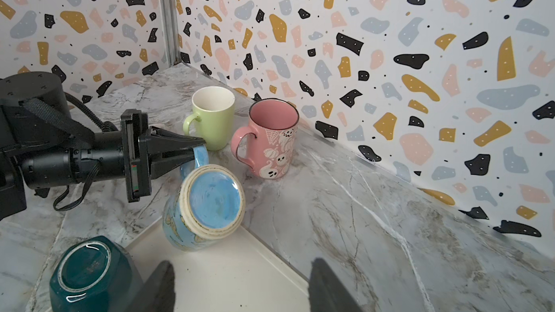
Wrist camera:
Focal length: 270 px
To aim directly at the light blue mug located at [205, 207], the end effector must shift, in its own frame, down.
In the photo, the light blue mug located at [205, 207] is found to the left of the gripper.
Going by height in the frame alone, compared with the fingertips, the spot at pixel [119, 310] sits lower.
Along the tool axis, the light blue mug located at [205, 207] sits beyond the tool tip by 17.0 cm.
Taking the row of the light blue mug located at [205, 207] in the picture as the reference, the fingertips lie below it.
